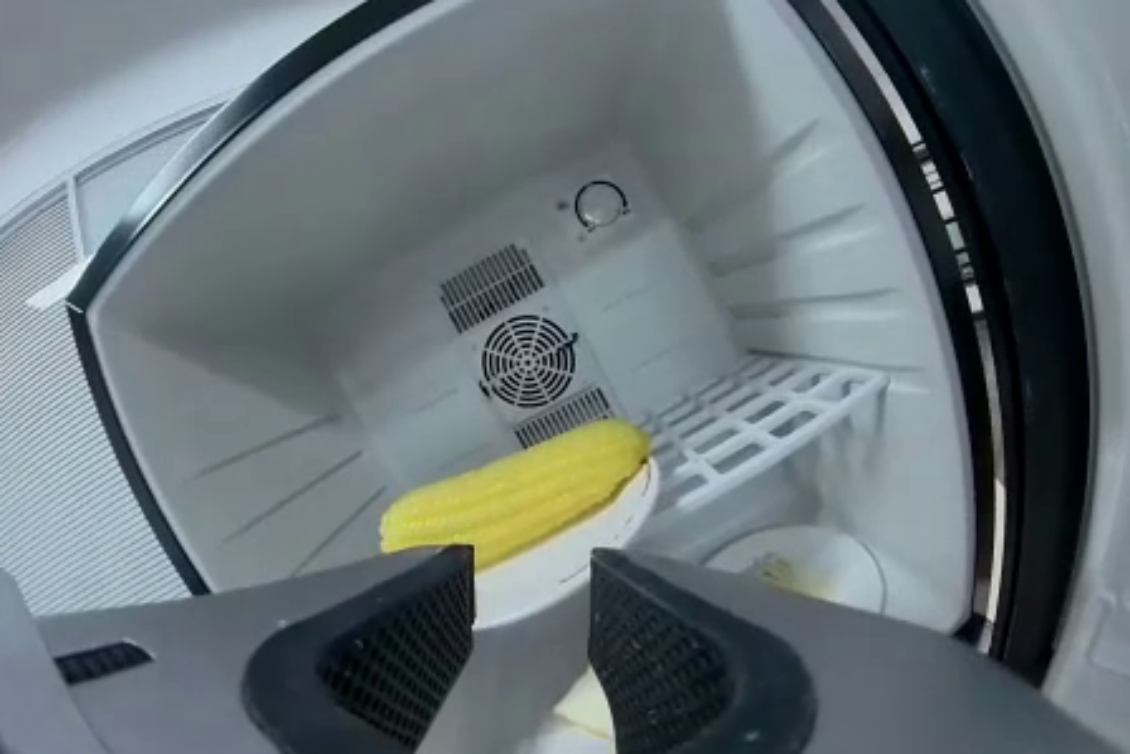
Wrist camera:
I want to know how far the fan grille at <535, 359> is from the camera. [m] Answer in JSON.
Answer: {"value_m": 0.318}
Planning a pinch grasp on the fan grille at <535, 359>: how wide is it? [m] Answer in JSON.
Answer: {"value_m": 0.080}
